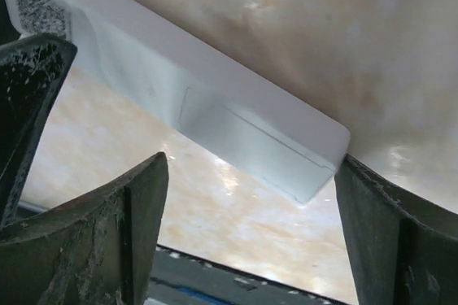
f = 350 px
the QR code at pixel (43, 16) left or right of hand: left
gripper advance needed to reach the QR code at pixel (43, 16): 38 millimetres
